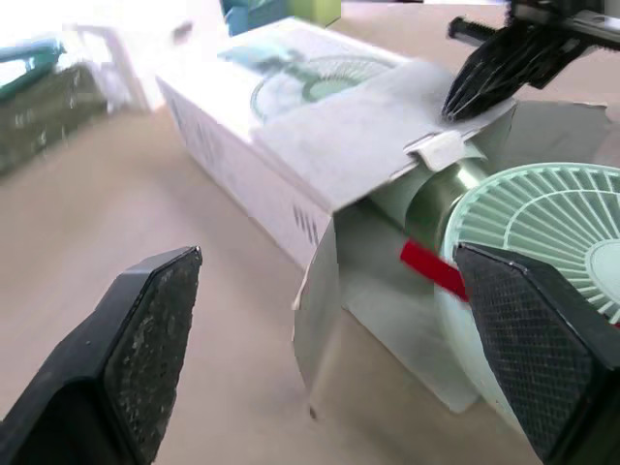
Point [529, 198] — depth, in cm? The distance from the camera to point [529, 198] is 17.1cm.
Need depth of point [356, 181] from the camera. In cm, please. Point [356, 181] is at a depth of 18.9cm.
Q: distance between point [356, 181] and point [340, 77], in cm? Going straight from point [356, 181] to point [340, 77] covers 12.1cm.
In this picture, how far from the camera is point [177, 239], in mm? The distance from the camera to point [177, 239] is 305mm.
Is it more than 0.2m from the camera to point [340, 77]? Yes.
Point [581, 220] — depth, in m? From the lens, point [581, 220] is about 0.159m away.
